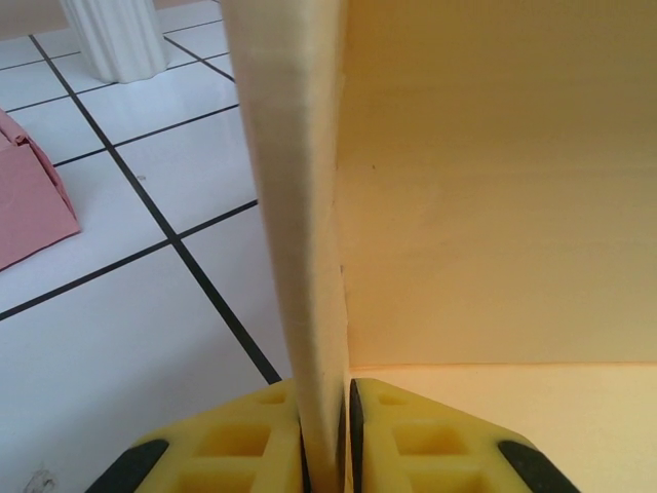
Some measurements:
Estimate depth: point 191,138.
0.232 m.
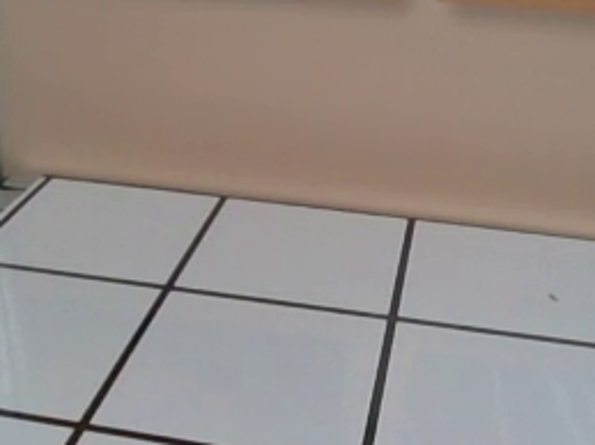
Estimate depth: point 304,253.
0.435 m.
